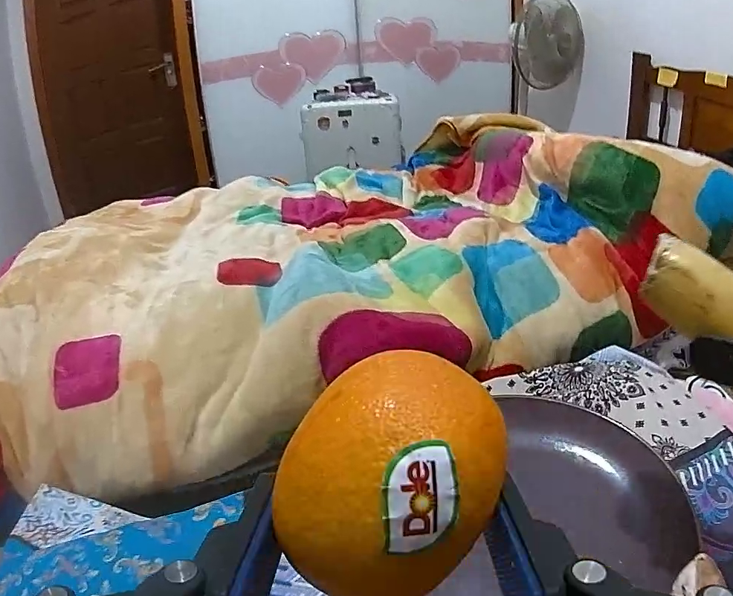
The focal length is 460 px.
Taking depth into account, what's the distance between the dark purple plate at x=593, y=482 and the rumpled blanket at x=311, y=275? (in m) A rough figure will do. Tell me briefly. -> Close to 0.36 m.
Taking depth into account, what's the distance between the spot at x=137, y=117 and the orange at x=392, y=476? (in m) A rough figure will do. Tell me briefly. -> Close to 2.61 m.
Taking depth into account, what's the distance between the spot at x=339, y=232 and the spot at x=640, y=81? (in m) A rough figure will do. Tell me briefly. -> Close to 1.35 m.
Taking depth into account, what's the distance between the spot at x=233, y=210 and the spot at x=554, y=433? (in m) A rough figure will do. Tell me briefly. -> Close to 0.70 m.
